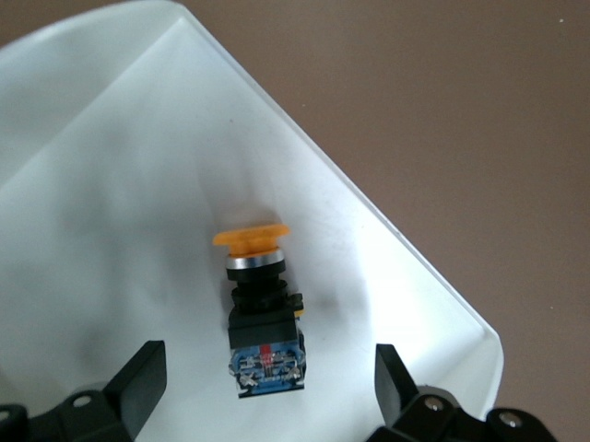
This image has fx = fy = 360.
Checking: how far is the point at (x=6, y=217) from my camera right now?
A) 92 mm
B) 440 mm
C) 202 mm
C
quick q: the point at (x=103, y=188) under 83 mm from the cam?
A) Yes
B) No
B
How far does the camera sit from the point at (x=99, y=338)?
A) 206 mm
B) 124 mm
A
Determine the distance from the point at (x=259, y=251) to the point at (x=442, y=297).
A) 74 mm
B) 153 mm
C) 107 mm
C
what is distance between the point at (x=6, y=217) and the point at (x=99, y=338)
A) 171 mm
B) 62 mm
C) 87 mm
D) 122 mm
C
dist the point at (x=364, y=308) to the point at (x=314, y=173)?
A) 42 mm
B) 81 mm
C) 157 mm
B
